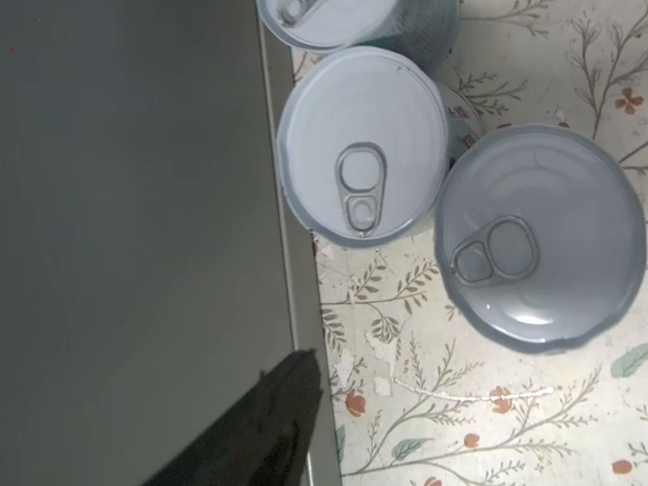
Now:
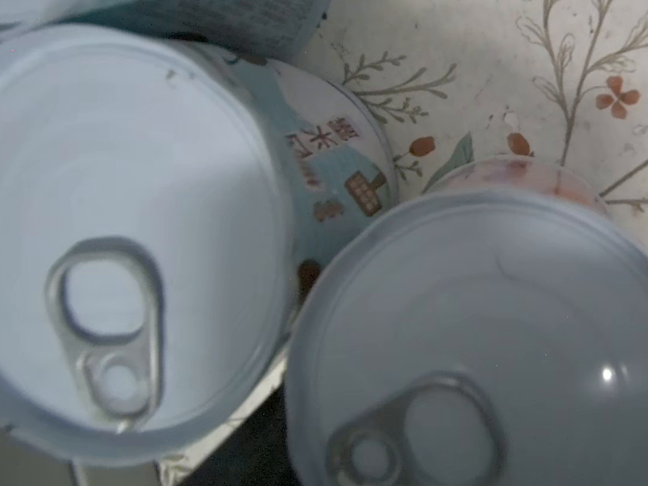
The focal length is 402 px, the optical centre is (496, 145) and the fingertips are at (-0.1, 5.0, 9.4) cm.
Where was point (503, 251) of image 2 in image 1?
[544, 153]
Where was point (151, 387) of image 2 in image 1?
[376, 216]
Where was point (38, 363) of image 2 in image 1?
[324, 201]
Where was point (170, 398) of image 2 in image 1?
[383, 222]
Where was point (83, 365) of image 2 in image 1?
[346, 202]
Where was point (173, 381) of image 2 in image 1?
[385, 214]
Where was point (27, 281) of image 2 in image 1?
[326, 161]
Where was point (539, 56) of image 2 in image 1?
[579, 75]
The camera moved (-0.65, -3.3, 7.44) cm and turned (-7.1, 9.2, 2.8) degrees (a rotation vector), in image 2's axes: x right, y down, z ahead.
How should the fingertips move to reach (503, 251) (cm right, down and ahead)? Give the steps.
In image 1: (544, 153)
Lens distortion: small
Corrected for the turn = (544, 153) rotated by (7.1, -9.2, -2.8) degrees = (478, 102)
Shift in y = 102 − 251 = -149 px
Pixels from centre = 102 − 145 = -43 px
Depth = (focal length × move down − pixels from centre × move ahead) / shift = (402 × (-3.3) − (-43) × 7.44) / (-149) = (-1326.6 − (-319.92)) / (-149) = -1006.68 / (-149) = 6.8 cm
Right of the camera = (x − centre x) × depth / focal length = (503 − 496) × 6.8 / 402 = 0.1 cm
Down from the camera = (y − centre y) × depth / focal length = (251 − 145) × 6.8 / 402 = 1.8 cm
Offset = (right, down, depth) − fingertips = (0.1, 1.8, 6.8) − (-0.1, 5.0, 9.4) = (0.2, -3.2, -2.6) cm
Between the fingers? no
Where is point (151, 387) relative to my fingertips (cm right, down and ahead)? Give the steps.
In image 1: (376, 216)
Lens distortion: small
Corrected for the turn = (376, 216) rotated by (7.1, -9.2, -2.8) degrees = (307, 176)
Shift in y = 176 − 387 = -211 px
Pixels from centre = 176 − 145 = 31 px
Depth = (focal length × move down − pixels from centre × move ahead) / shift = (402 × (-3.3) − 31 × 7.44) / (-211) = (-1326.6 − 230.64) / (-211) = -1557.24 / (-211) = 7.4 cm
Right of the camera ≈ -6.3 cm
Down from the camera ≈ 4.2 cm
Offset = (right, down, depth) − fingertips = (-6.3, 4.2, 7.4) − (-0.1, 5.0, 9.4) = (-6.2, -0.8, -2.0) cm
Between the fingers? no
